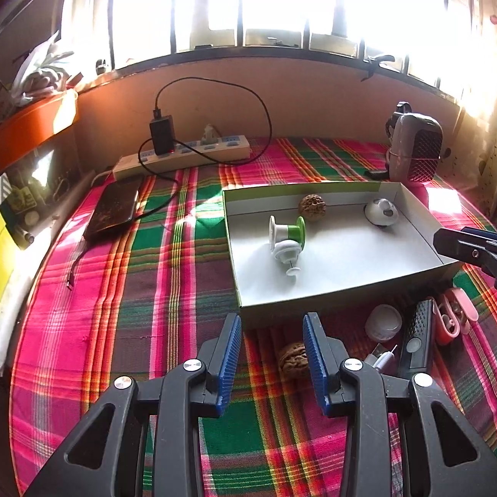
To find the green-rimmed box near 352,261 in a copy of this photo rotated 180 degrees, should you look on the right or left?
Left
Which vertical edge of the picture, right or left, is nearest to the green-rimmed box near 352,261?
Right
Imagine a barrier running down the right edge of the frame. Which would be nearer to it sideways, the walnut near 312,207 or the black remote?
The black remote
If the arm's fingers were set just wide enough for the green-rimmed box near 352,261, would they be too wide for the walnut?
Yes
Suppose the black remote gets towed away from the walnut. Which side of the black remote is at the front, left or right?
Right
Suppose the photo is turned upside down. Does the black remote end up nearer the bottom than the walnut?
No
